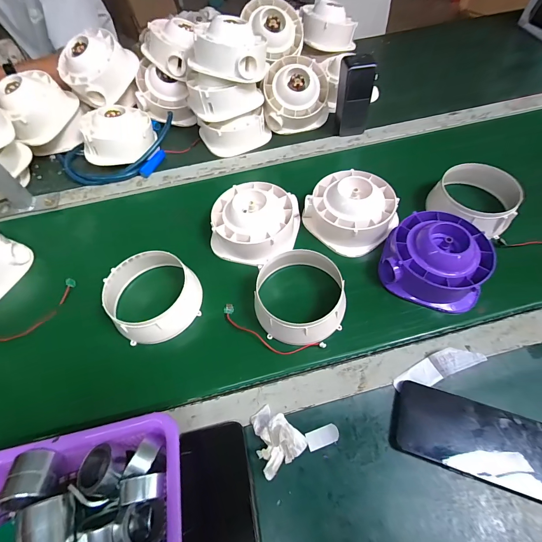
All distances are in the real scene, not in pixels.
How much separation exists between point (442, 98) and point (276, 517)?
3.389 feet

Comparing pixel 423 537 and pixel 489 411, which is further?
pixel 489 411

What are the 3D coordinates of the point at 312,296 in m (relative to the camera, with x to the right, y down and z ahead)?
(0.063, 0.039, 0.455)

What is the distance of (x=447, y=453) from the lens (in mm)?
310

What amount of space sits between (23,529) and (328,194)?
1.623ft

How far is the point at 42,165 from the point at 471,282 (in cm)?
82.2

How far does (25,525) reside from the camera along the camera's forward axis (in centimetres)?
24.6

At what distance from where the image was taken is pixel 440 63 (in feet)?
3.04

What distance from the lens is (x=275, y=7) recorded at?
1.912 feet

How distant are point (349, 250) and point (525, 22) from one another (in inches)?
33.09

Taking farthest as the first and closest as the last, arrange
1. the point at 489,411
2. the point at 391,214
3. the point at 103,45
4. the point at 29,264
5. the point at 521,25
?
1. the point at 521,25
2. the point at 103,45
3. the point at 29,264
4. the point at 391,214
5. the point at 489,411

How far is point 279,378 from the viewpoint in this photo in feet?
1.25

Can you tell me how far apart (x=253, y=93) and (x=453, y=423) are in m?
0.63

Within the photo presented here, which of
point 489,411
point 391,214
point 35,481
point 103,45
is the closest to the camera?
point 35,481

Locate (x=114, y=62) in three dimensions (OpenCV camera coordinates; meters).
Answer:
(-0.296, -0.397, 0.575)

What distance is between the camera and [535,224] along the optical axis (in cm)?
63.8

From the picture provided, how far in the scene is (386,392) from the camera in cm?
35.3

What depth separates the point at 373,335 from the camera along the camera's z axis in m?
0.51

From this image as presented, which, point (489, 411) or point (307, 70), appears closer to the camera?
point (489, 411)

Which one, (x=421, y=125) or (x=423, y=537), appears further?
(x=421, y=125)

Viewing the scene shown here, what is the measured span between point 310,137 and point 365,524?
2.106ft

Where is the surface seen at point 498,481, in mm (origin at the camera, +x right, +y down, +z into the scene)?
(409, 376, 527)

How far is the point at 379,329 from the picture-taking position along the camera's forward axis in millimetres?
502
